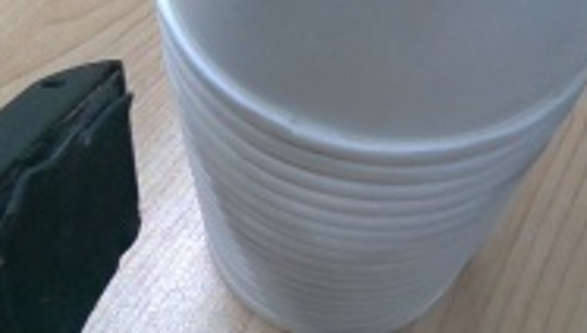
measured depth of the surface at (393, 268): 5.0 in.
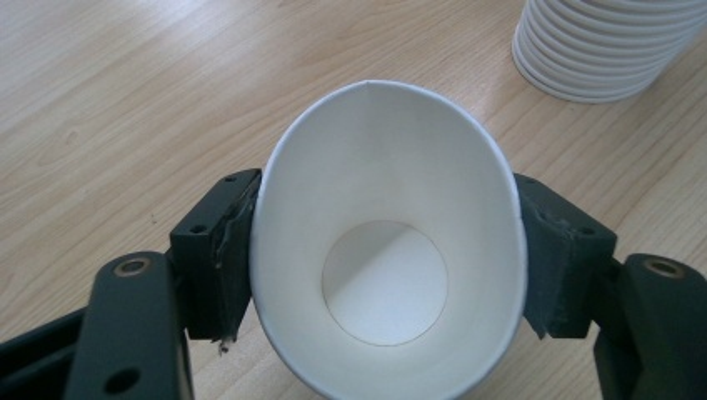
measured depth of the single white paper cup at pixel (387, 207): 5.8 in.
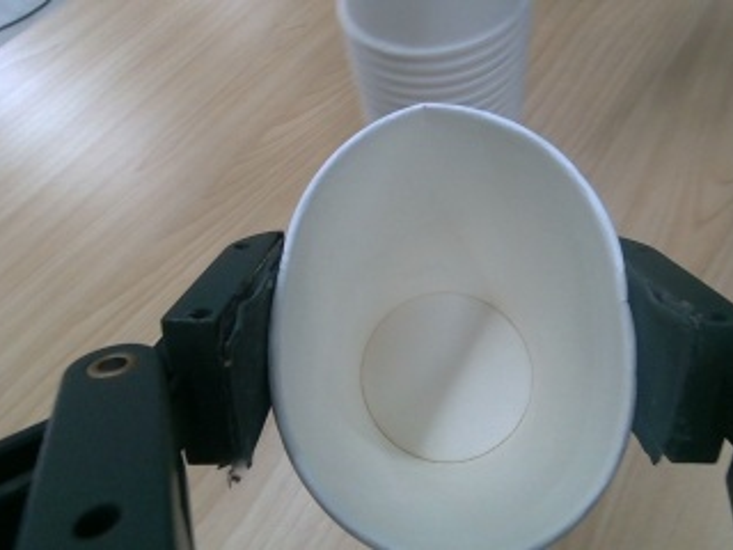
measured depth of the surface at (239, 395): 3.0 in.
